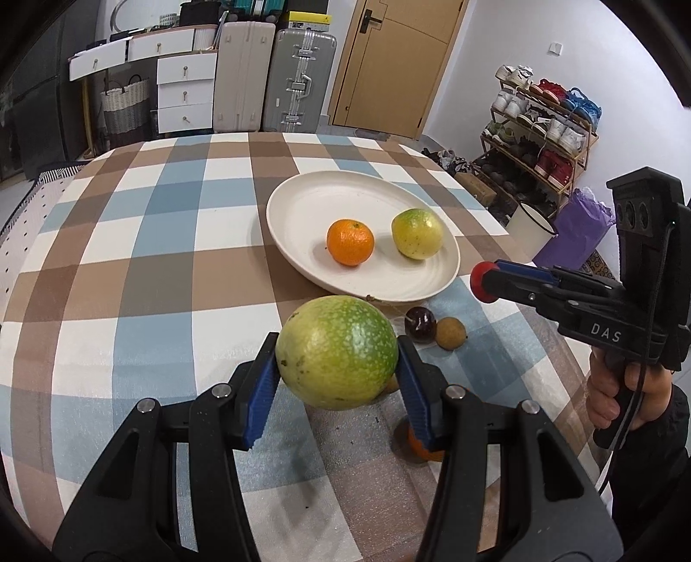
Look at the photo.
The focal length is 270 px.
Question: Which is the closer of the two, pixel <405, 187> or pixel <451, 365>?
Answer: pixel <451, 365>

Question: How far is pixel <277, 228> located from pixel <444, 141>?
Answer: About 292.8 centimetres, straight-line.

Question: What distance is pixel <292, 192> from the camera at?
Answer: I'd estimate 30.6 centimetres.

Question: From the camera's point of view, is pixel <217, 418> or pixel <444, 141> farther away?
Answer: The more distant is pixel <444, 141>.

Question: which is deeper pixel <277, 228> or pixel <321, 126>
Answer: Pixel <321, 126> sits farther back.

Question: Please determine how far apart pixel <451, 365> and pixel <321, 126> are.
Answer: About 272.8 centimetres apart.

